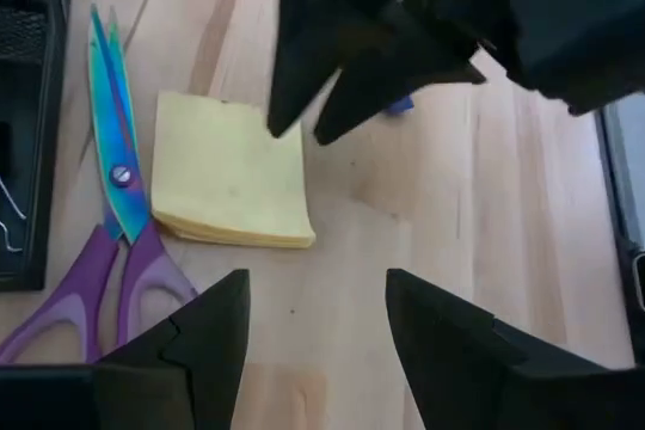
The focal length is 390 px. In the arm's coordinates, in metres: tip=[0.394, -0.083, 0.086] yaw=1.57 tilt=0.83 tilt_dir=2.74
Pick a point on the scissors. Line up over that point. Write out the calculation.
Scissors: at (120, 227)
Spot straight below the gripper: (241, 322)
Offset right in the image ≈ -0.056 m
Offset up in the image ≈ 0.035 m
Image right, in the arm's axes = (cos(yaw), sin(yaw)) = (cos(1.57), sin(1.57)) = (0.001, 1.000)
Image up, in the arm's axes = (-sin(yaw), cos(yaw)) = (-1.000, 0.001)
Move = offset right × image right + offset up × image up = -0.056 × (0.001, 1.000) + 0.035 × (-1.000, 0.001) = (-0.035, -0.056) m
Goal = tip + move = (0.394, -0.083) + (-0.035, -0.056) = (0.359, -0.139) m
Distance to move = √((-0.035)² + (-0.056)²) = 0.066 m
Lined up to begin with (within 0.02 m)? 0.066 ≥ 0.02, so no
